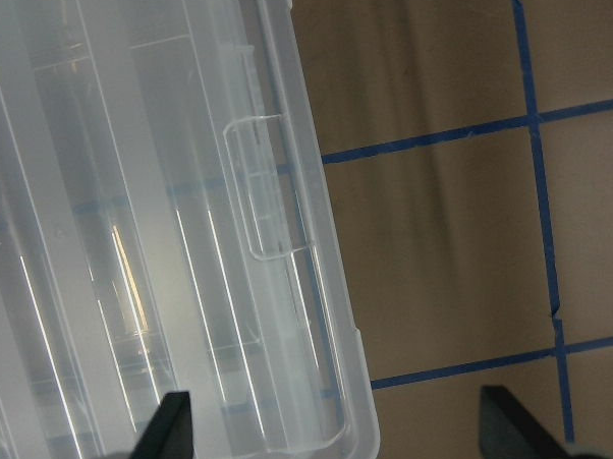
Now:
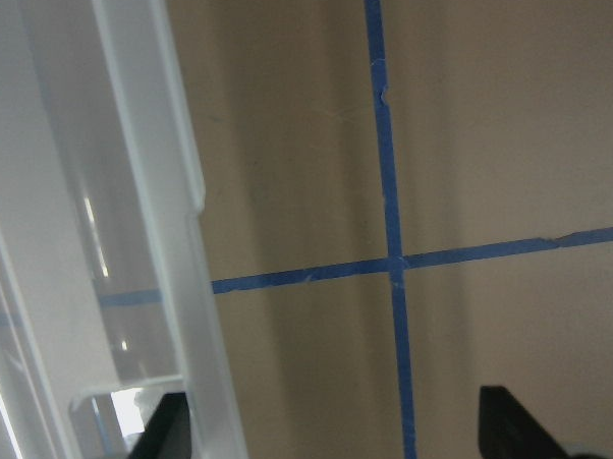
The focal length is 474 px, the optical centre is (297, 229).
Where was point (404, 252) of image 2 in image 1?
[539, 110]
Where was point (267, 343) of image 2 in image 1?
[440, 187]
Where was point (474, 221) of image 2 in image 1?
[587, 83]
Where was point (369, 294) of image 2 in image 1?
[514, 144]
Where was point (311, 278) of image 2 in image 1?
[471, 133]
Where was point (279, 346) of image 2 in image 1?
[449, 189]
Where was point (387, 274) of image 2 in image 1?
[527, 127]
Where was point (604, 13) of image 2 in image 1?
out of view
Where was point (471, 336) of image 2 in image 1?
[592, 173]
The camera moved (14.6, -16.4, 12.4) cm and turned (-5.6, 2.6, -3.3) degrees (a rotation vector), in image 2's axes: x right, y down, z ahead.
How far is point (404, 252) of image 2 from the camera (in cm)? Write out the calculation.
Same point in image 1: (539, 110)
Lens distortion: small
Without the rotation = (539, 110) rotated by (5.6, -2.6, 3.3) degrees = (527, 76)
Parallax in y = 76 - 252 = -176 px
Pixels from centre = 76 - 229 = -153 px
Depth = (focal length × move down - pixels from centre × move ahead) / parallax = (474 × (-16.4) - (-153) × 12.4) / (-176) = (-7773.6 - (-1897.2)) / (-176) = -5876.4 / (-176) = 33.4 cm
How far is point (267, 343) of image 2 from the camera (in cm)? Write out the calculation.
Same point in image 1: (440, 187)
Lens distortion: small
Without the rotation = (440, 187) rotated by (5.6, -2.6, 3.3) degrees = (422, 148)
Parallax in y = 148 - 343 = -195 px
Pixels from centre = 148 - 229 = -81 px
Depth = (focal length × move down - pixels from centre × move ahead) / parallax = (474 × (-16.4) - (-81) × 12.4) / (-195) = (-7773.6 - (-1004.4)) / (-195) = -6769.2 / (-195) = 34.7 cm
